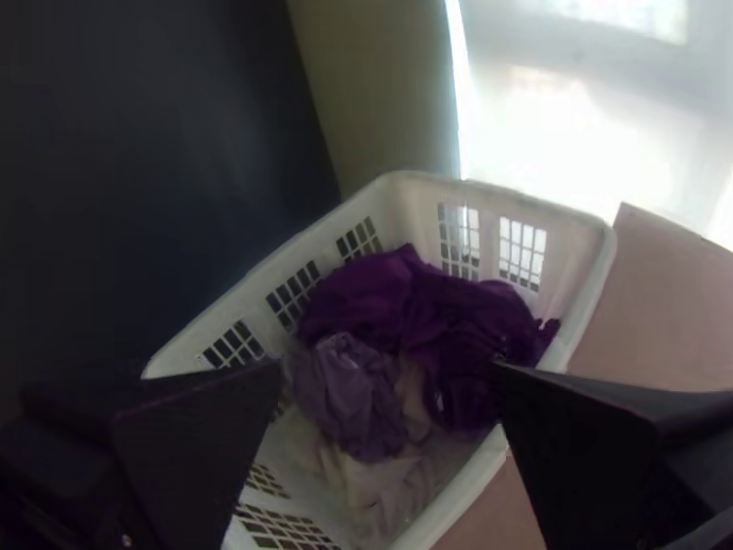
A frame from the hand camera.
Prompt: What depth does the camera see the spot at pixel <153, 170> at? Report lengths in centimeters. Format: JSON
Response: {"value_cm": 79.9}

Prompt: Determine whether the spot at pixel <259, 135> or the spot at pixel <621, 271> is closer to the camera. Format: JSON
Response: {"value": "spot at pixel <621, 271>"}

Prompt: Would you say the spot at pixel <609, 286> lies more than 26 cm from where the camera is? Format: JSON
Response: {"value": true}

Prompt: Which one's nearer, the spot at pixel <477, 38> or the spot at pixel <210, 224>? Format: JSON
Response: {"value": "spot at pixel <477, 38>"}

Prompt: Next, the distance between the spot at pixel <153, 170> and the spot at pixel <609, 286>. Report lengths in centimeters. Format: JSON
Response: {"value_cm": 102.0}

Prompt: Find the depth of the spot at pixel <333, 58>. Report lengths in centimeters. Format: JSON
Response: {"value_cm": 87.8}

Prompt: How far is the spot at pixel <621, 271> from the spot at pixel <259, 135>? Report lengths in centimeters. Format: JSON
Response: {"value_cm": 99.9}

